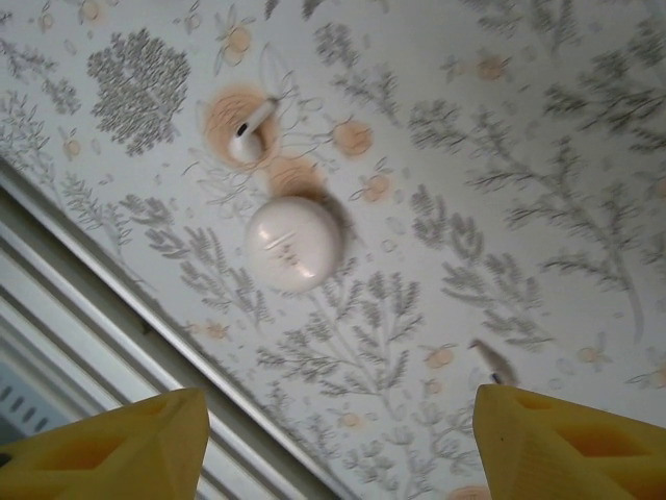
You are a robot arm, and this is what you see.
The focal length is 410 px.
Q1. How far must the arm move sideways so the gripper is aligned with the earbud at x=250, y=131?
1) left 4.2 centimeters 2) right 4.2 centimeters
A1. 1)

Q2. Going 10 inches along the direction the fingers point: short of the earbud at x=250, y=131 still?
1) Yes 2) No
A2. 2)

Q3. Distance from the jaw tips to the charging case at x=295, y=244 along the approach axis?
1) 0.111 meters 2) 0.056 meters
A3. 1)

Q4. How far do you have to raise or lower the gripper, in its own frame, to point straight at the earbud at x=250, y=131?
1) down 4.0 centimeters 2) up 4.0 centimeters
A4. 2)

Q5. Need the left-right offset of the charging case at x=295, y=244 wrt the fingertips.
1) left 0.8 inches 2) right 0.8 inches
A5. 1)

